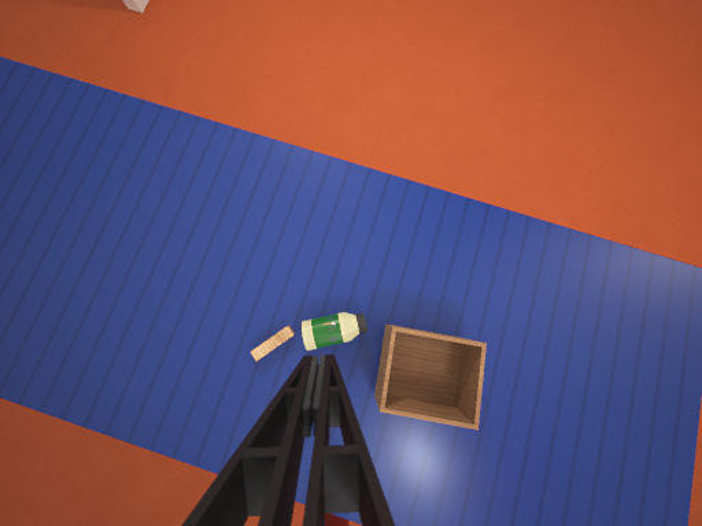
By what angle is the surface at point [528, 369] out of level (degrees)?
~0 deg
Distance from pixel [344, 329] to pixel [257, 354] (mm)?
~143 millimetres
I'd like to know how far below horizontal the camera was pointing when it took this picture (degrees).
~81 deg
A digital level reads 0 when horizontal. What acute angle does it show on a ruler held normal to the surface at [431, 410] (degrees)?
~1 deg
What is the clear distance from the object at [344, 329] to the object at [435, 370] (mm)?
~28 millimetres
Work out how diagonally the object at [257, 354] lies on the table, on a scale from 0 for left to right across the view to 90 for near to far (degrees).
~35 deg
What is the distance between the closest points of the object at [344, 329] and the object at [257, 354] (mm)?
~18 millimetres
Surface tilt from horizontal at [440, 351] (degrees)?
~0 deg
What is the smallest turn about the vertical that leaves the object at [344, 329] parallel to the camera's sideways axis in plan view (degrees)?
~12 deg
